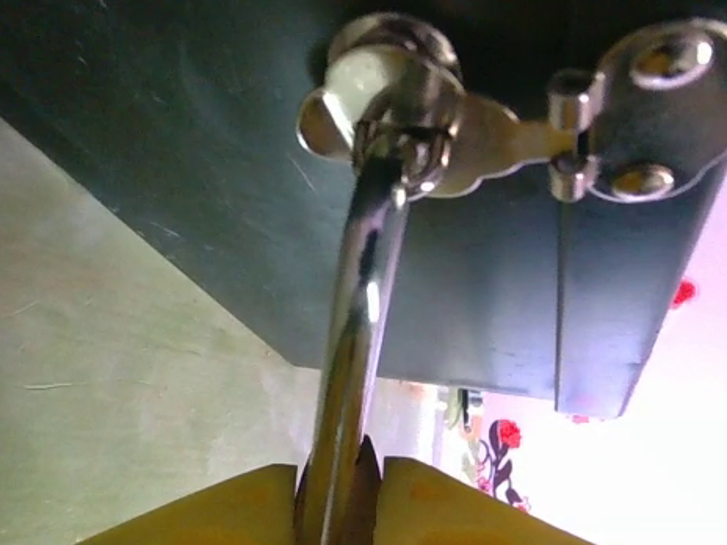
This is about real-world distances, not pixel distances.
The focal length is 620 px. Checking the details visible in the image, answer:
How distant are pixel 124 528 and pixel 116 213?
49mm

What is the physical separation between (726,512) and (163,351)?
0.649m

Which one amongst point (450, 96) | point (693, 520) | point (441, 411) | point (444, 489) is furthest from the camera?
point (693, 520)

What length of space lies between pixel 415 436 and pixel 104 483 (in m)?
0.246

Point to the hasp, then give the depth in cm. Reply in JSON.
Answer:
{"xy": [655, 96], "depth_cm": 5.6}

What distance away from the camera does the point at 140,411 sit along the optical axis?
0.111 m

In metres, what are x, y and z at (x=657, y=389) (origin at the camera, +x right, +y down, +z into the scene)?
(0.296, 0.118, 0.639)

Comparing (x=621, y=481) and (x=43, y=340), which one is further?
(x=621, y=481)

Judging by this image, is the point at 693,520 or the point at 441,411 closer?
the point at 441,411

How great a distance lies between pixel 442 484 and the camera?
0.271ft

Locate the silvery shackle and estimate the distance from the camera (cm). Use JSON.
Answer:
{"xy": [358, 284], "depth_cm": 6.0}

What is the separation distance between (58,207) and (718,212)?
710mm

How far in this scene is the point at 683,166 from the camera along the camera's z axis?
0.062 m

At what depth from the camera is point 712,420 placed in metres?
0.620

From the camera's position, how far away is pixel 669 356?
64.3 centimetres

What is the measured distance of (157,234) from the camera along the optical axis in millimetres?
100

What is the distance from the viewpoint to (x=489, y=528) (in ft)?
0.235

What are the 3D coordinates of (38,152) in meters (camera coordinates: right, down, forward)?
(-0.047, -0.017, 0.085)

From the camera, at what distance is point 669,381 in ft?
2.092
